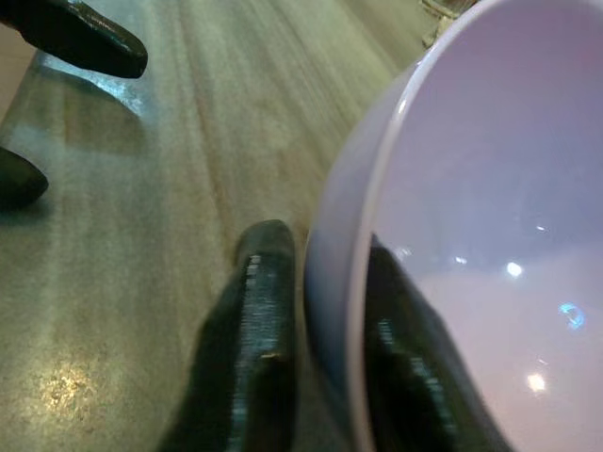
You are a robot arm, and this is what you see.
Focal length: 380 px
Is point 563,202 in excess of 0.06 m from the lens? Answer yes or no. Yes.
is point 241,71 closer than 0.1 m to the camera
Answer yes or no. No.
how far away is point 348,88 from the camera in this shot Approximately 0.251 m.
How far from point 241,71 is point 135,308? Approximately 0.155 m.
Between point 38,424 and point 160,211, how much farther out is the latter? Approximately 0.050 m.
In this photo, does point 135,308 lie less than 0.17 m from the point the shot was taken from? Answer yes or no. Yes.
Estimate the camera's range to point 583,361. Approximately 0.140 m.
